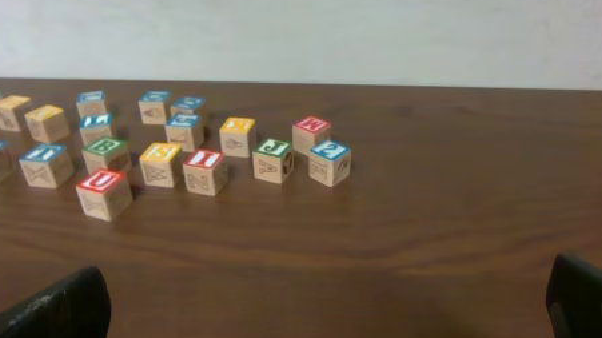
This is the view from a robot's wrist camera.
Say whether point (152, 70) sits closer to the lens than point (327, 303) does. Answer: Nope.
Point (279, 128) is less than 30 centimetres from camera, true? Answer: Nope.
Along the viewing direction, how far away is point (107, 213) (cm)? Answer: Estimated at 37.2 centimetres.
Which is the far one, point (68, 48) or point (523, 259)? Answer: Looks like point (68, 48).
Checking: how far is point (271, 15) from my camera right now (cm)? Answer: The camera is 56.6 centimetres from point (271, 15).
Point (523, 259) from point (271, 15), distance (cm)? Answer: Just about 41.9 centimetres.
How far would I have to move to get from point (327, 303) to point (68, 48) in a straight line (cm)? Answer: Approximately 54.0 centimetres.
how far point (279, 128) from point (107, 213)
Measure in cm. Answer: ~21.0 centimetres
